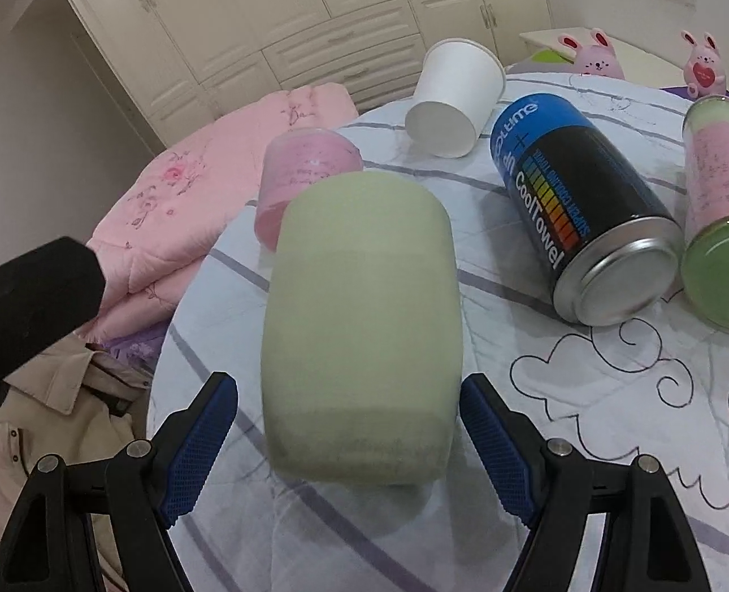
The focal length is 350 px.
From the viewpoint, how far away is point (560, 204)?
11.4 centimetres

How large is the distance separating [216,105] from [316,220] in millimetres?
1941

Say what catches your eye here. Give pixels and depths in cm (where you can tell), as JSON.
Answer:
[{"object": "pale green cup", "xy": [360, 330], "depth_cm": 9.6}, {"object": "round striped table", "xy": [645, 414]}, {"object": "pink jar", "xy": [297, 183]}, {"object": "white paper cup", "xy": [458, 96], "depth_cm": 20.1}]

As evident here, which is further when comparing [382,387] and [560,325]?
[560,325]

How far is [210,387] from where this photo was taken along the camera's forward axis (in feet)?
0.32

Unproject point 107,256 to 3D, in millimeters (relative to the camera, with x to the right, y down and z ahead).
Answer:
(-663, -99, 721)

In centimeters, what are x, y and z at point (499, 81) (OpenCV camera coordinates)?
(11.1, -17.1, 22.6)

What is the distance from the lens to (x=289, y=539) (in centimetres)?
11.5

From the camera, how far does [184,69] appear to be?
137.9 cm

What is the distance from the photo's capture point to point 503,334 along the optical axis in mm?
144

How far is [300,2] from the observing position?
1215 millimetres

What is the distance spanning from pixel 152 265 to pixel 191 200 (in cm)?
19.3

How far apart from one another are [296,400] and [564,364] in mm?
107

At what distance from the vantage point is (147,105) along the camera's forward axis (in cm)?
148.2

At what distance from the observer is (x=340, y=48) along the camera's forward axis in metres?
1.42

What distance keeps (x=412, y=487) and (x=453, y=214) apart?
0.492 ft

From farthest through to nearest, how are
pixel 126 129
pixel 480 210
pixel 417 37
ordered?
pixel 126 129, pixel 417 37, pixel 480 210

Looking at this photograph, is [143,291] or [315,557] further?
[143,291]
